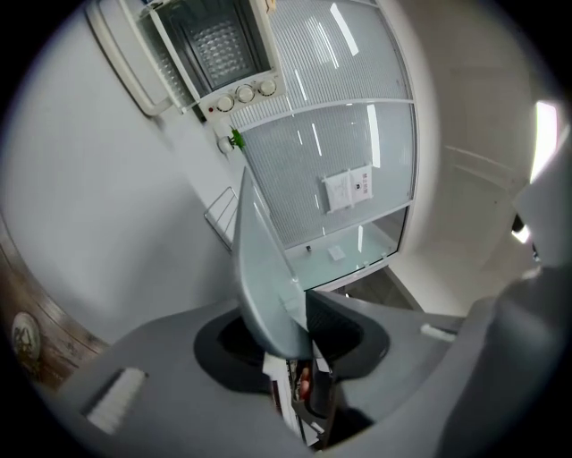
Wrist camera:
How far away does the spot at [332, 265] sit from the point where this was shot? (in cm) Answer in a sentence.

The depth is 202.9 centimetres.

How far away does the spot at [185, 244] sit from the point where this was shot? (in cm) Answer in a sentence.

The depth is 16.0 centimetres.

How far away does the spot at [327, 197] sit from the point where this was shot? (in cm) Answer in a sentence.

The depth is 110.6 centimetres.

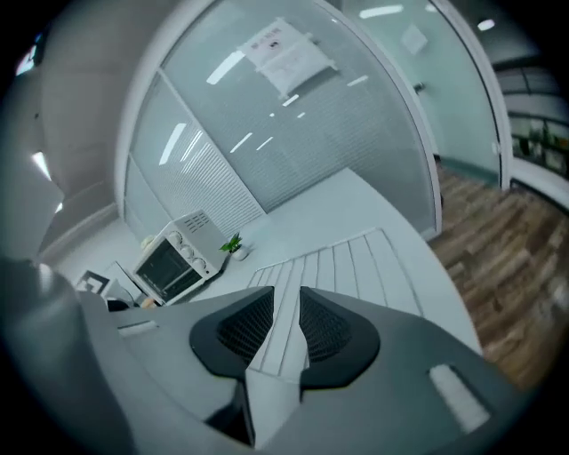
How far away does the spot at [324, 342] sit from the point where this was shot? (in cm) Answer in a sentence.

The depth is 6.8 centimetres.

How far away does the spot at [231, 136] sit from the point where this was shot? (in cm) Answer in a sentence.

The depth is 70.8 centimetres.

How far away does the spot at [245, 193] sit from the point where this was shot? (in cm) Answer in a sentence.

The depth is 87.6 centimetres.

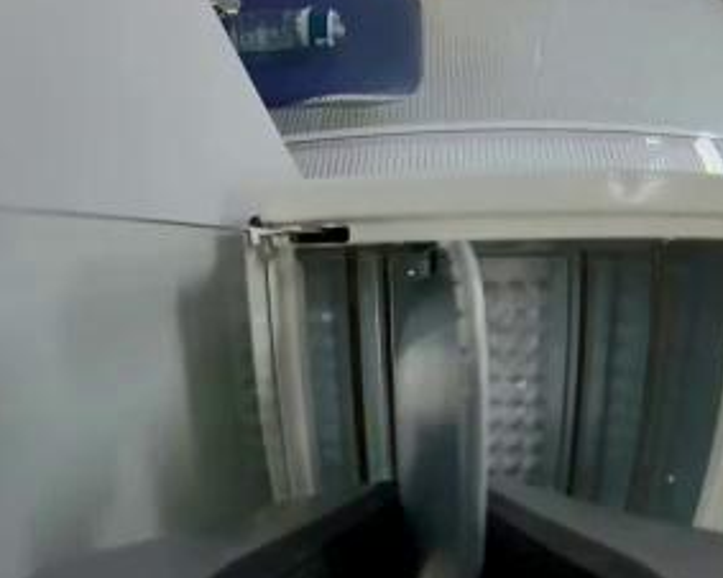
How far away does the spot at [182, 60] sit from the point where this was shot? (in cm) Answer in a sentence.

The depth is 13.4 centimetres.

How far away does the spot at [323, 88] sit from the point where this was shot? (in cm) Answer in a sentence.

The depth is 62.0 centimetres.

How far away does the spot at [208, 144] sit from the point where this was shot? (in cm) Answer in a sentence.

The depth is 15.6 centimetres.

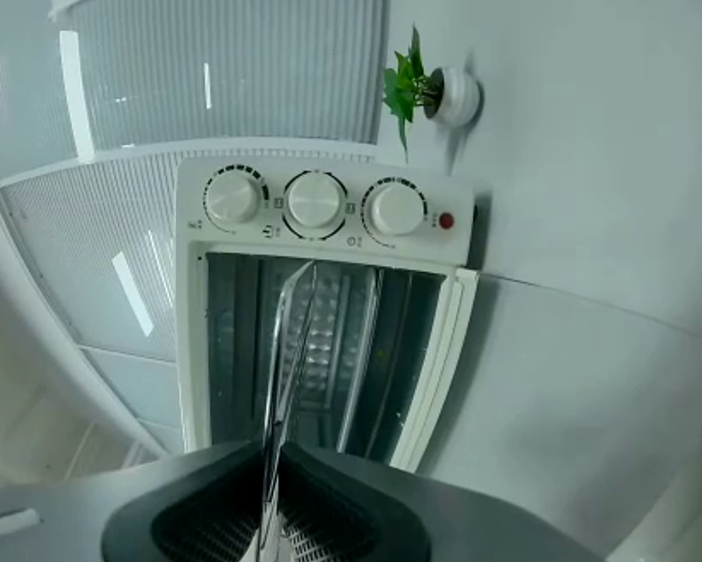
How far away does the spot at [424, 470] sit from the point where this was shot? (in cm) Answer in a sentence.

The depth is 24.4 centimetres.

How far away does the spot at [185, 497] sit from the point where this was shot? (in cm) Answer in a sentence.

The depth is 4.5 centimetres.

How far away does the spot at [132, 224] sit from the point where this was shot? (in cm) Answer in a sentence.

The depth is 69.9 centimetres.

